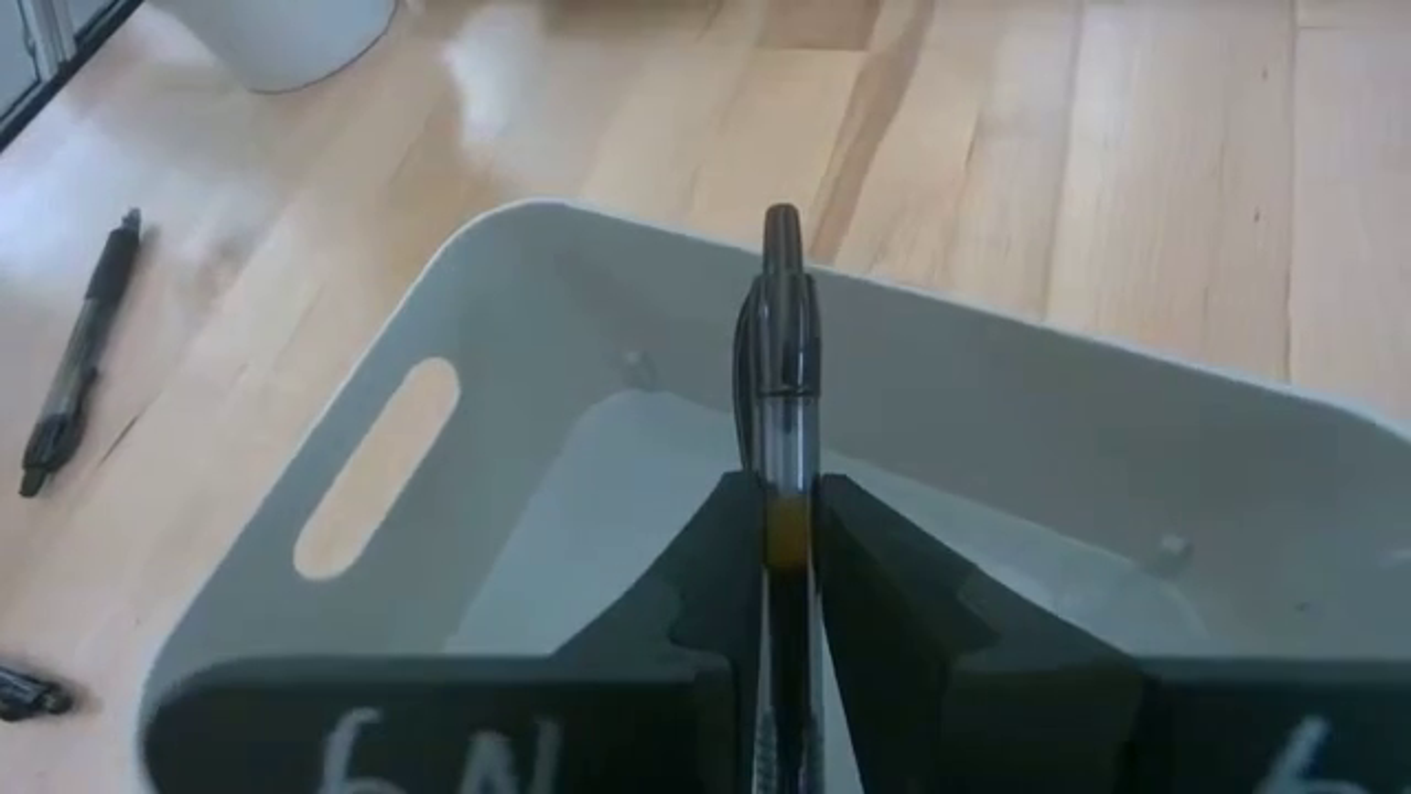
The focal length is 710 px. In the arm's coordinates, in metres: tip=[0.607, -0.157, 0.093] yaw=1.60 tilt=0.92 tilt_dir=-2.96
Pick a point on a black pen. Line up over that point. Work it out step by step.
Black pen: pixel (781, 378)
Where the gripper would land: (768, 515)
Error right in the picture ≈ 0.004 m
Error up in the picture ≈ 0.014 m
Picture right, in the arm's axes = (cos(yaw), sin(yaw)) = (cos(1.60), sin(1.60)) = (-0.029, 1.000)
Picture up, in the arm's axes = (-sin(yaw), cos(yaw)) = (-1.000, -0.029)
Move = error right · picture right + error up · picture up = 0.004 · (-0.029, 1.000) + 0.014 · (-1.000, -0.029) = (-0.014, 0.004) m
New position = tip + move = (0.607, -0.157) + (-0.014, 0.004) = (0.593, -0.153) m
Length of the move = √((-0.014)² + 0.004²) = 0.015 m
Lined up to begin with (within 0.02 m)? 0.015 < 0.02, so yes
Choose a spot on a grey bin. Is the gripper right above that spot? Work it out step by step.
Grey bin: pixel (442, 442)
Where the gripper would land: (768, 515)
Error right in the picture ≈ -0.094 m
Error up in the picture ≈ 0.049 m
Picture right, in the arm's axes = (cos(yaw), sin(yaw)) = (cos(1.60), sin(1.60)) = (-0.029, 1.000)
Picture up, in the arm's axes = (-sin(yaw), cos(yaw)) = (-1.000, -0.029)
Move = error right · picture right + error up · picture up = -0.094 · (-0.029, 1.000) + 0.049 · (-1.000, -0.029) = (-0.046, -0.095) m
New position = tip + move = (0.607, -0.157) + (-0.046, -0.095) = (0.561, -0.252) m
Length of the move = √((-0.046)² + (-0.095)²) = 0.106 m
Lined up (within 0.02 m)? 0.106 ≥ 0.02, so no
